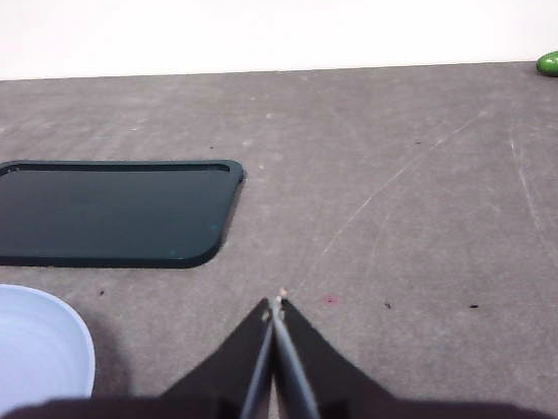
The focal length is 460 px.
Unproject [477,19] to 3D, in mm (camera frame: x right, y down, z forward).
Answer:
(295, -282, 696)

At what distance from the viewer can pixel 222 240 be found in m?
0.368

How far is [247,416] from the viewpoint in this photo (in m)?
0.082

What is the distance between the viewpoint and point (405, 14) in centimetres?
70.3

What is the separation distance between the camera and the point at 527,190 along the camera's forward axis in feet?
1.328

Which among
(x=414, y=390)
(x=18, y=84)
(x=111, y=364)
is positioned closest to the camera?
(x=414, y=390)

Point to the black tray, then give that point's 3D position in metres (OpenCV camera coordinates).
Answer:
[95, 213], at (-0.162, 0.003, 0.404)

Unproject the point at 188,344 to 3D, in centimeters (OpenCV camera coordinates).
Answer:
(-5.6, 8.3, 28.0)

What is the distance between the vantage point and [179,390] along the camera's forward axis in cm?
8.2

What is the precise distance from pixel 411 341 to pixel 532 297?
0.296 feet

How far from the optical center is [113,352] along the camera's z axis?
279 mm

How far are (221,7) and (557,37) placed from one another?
1.668ft

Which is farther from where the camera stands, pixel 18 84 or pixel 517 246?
pixel 18 84

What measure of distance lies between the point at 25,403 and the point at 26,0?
71.1 centimetres

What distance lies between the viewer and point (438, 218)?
378 mm

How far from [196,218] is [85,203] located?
11.1 centimetres

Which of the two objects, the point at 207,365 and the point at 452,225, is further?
the point at 452,225

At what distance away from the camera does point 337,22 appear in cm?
71.8
